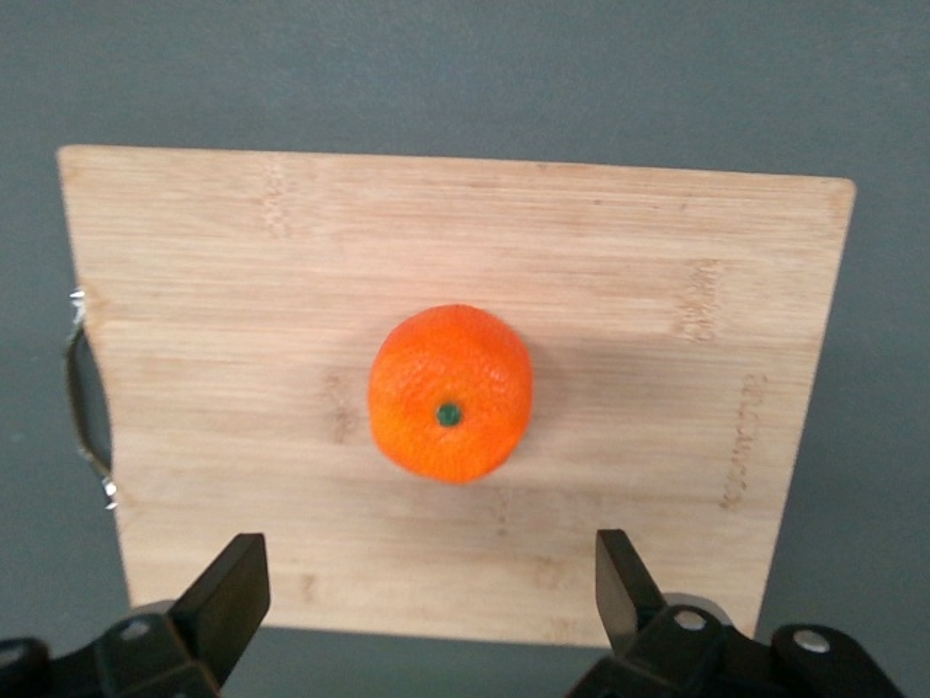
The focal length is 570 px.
**Question:** To blur out the part of the wooden cutting board at (654, 291) for privacy, which half of the image should I blur, left or right?
A: right
B: left
**Answer:** A

**Question:** Which side should I shove the wooden cutting board at (654, 291) from, left or right, so it slides out of the frame across the closer side edge?
A: right
B: left
**Answer:** B

